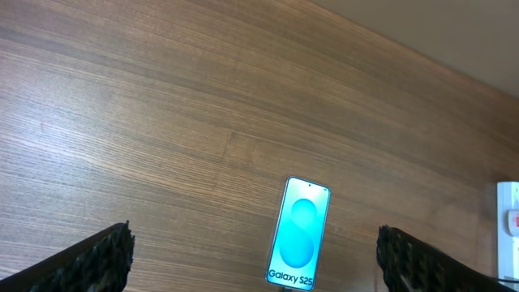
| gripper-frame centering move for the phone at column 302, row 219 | right: 6 centimeters / down: 19 centimeters |
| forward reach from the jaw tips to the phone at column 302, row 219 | 22 centimeters |
